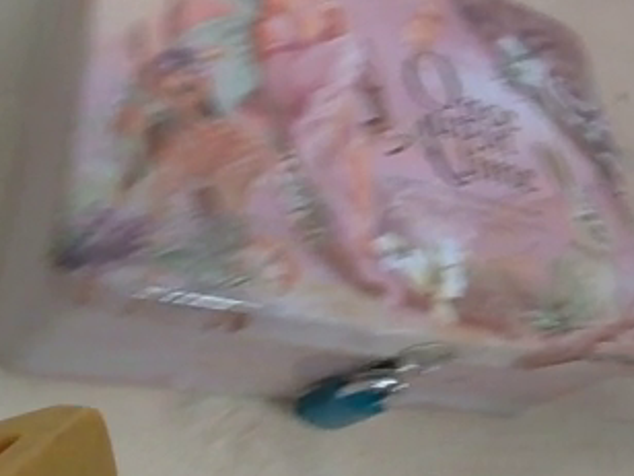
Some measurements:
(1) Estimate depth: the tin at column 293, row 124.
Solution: 269 millimetres
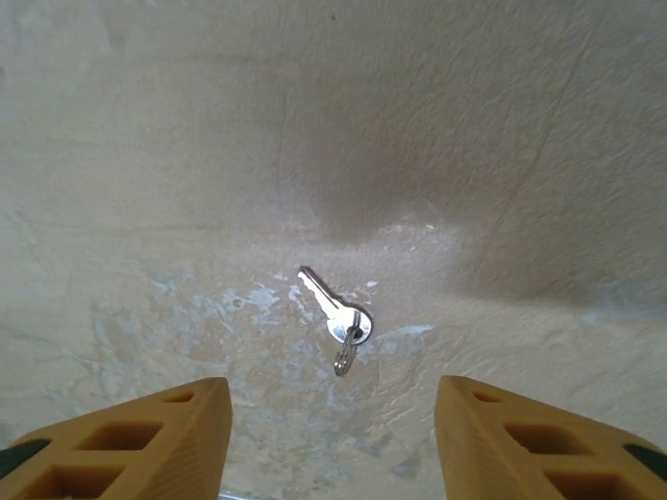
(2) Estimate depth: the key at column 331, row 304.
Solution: 127 millimetres
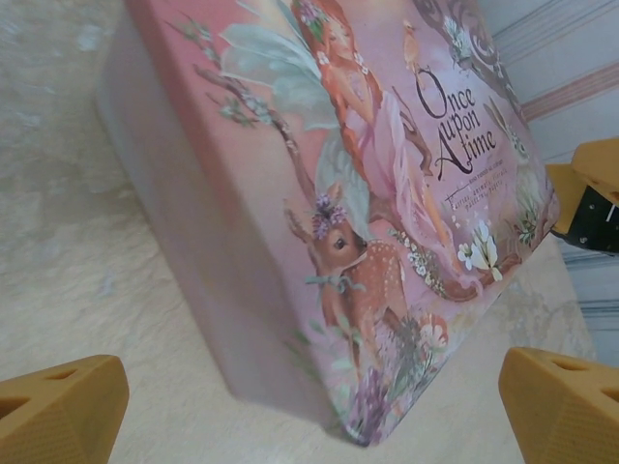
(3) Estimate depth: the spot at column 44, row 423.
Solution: 67 millimetres
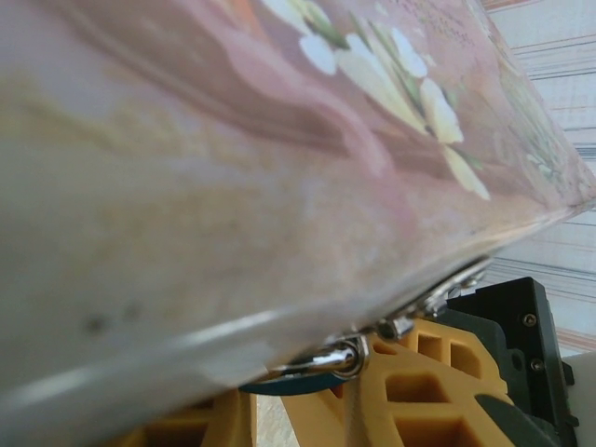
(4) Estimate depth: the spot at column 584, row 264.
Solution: 537 millimetres
